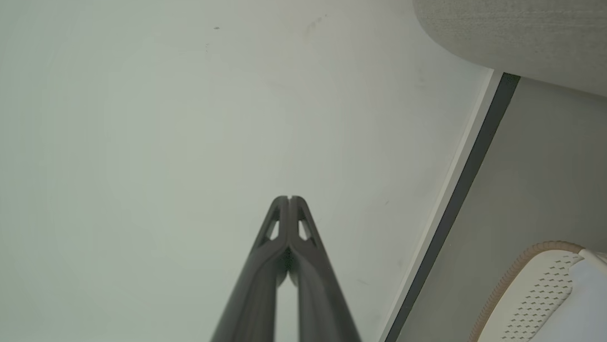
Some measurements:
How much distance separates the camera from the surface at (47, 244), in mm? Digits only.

609

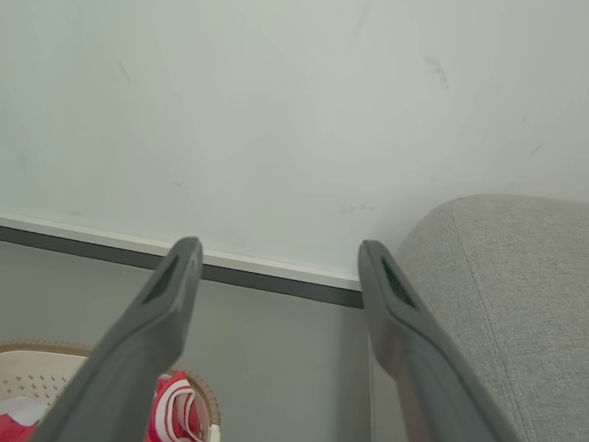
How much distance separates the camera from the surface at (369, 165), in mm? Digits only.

601

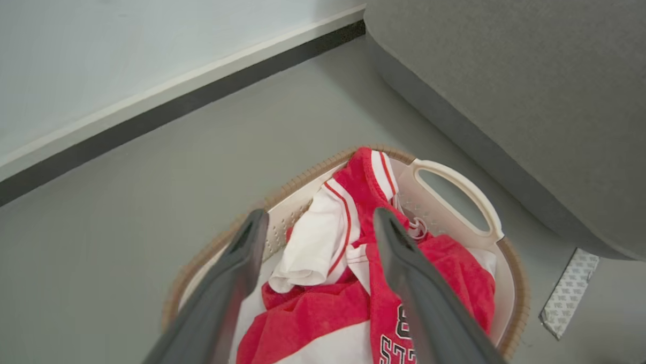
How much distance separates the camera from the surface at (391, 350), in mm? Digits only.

214

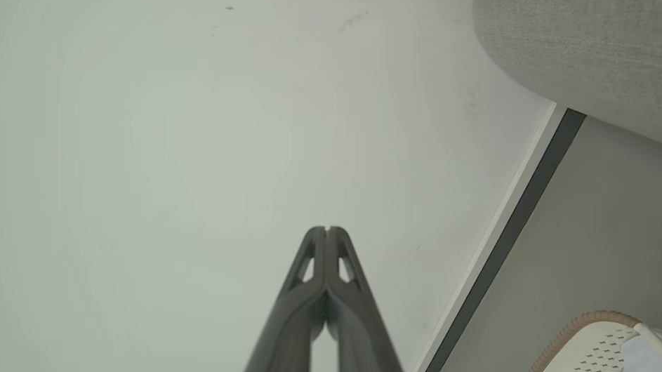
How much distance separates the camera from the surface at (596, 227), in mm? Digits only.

533

